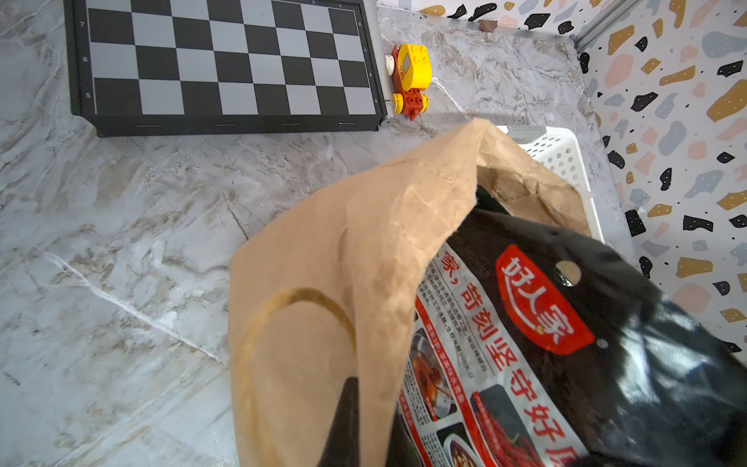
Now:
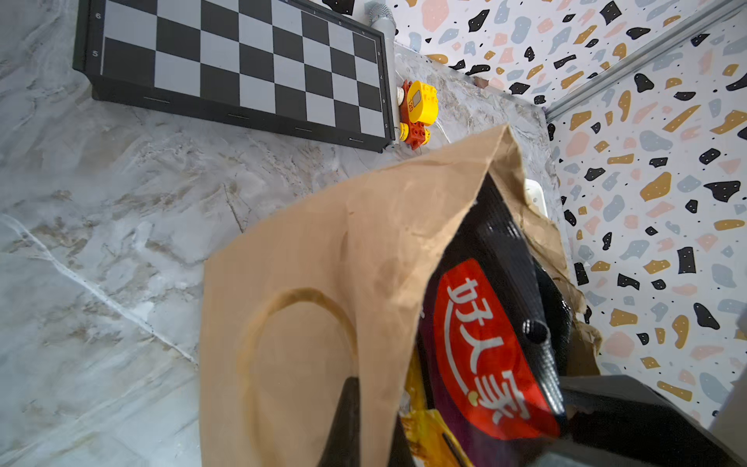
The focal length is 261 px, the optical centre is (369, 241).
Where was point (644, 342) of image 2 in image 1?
[724, 292]
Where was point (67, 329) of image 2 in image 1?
[110, 343]
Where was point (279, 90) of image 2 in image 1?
[258, 89]
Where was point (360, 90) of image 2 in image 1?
[343, 69]
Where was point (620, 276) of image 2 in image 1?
[686, 218]
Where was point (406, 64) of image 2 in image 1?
[396, 27]
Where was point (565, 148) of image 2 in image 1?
[604, 78]
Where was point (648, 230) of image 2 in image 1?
[721, 157]
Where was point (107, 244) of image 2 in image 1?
[130, 265]
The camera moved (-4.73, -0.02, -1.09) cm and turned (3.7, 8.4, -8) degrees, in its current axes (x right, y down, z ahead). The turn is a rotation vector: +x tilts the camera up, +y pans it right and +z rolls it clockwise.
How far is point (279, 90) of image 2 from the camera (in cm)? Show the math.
Match in image 1: (258, 89)
Lens distortion: small, but non-square pixels can throw off triangulation
Depth by eye ≈ 32.6 cm
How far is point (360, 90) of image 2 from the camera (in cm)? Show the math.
Match in image 1: (343, 69)
Lens distortion: small, but non-square pixels can throw off triangulation
Depth by eye ≈ 38.7 cm
